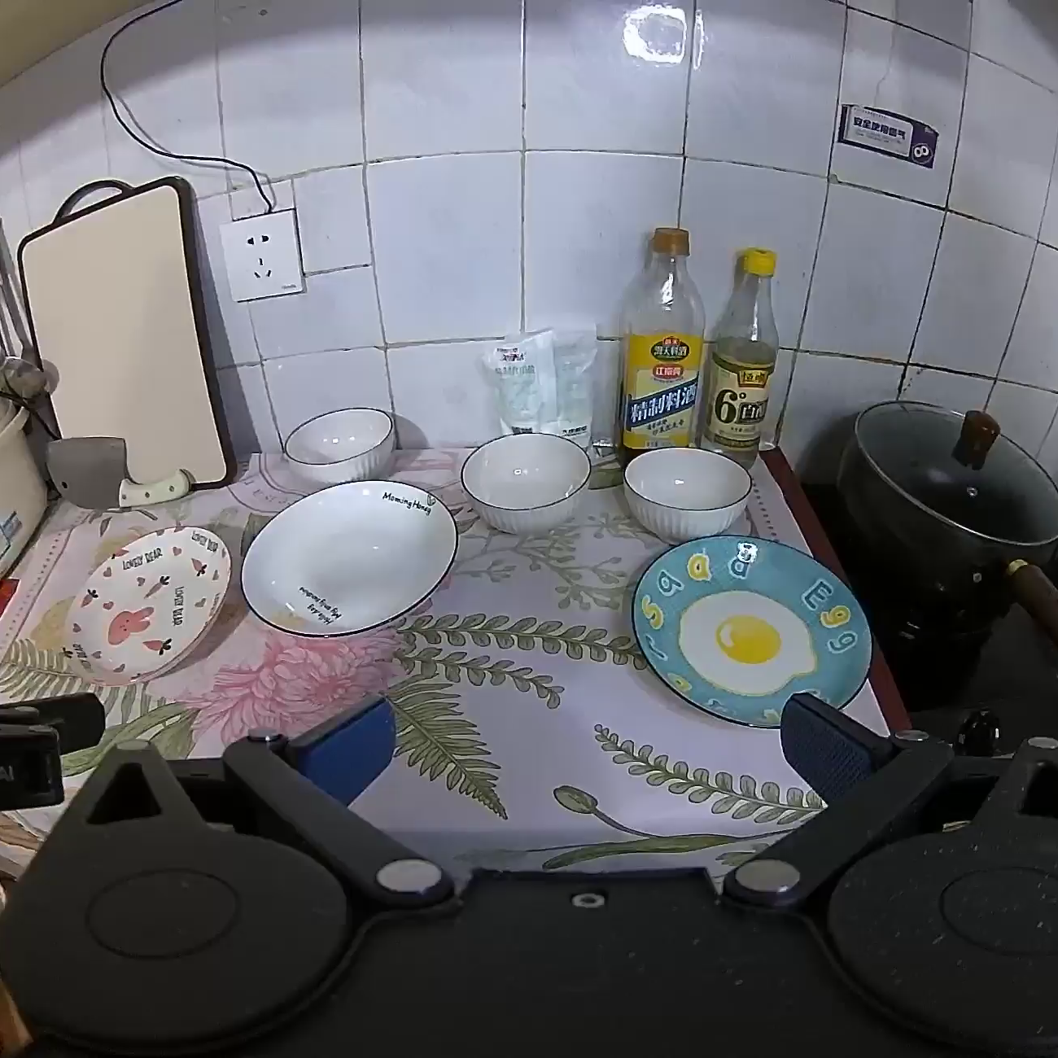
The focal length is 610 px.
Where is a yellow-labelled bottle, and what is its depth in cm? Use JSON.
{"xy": [662, 317], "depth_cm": 55.4}
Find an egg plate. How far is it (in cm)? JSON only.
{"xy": [740, 622], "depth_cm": 50.1}
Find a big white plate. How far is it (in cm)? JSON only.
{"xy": [351, 556], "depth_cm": 54.7}
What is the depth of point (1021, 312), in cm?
58.0
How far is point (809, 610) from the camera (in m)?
0.509
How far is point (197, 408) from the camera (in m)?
0.571
